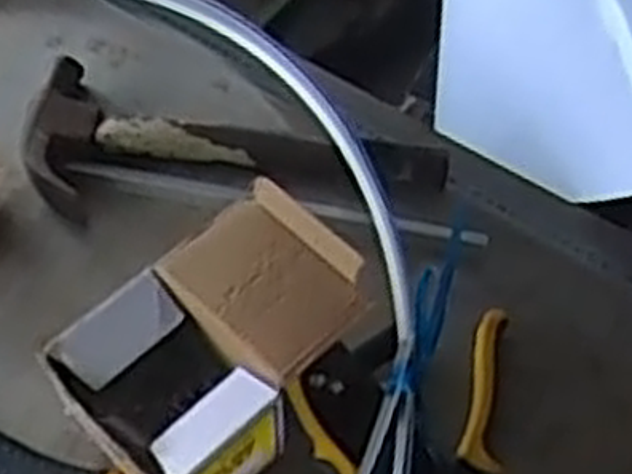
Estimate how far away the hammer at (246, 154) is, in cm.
82.6
